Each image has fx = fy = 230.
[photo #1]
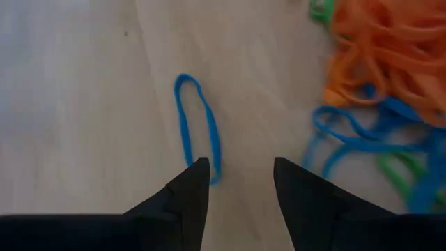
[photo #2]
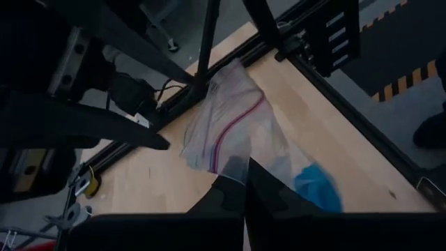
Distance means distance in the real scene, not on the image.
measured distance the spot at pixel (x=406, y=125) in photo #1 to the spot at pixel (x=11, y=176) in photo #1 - 30.9 cm
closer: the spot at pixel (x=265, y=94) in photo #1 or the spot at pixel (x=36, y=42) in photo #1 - The spot at pixel (x=265, y=94) in photo #1
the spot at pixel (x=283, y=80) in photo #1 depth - 14.9 cm
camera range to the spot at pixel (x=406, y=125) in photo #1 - 11.9 cm
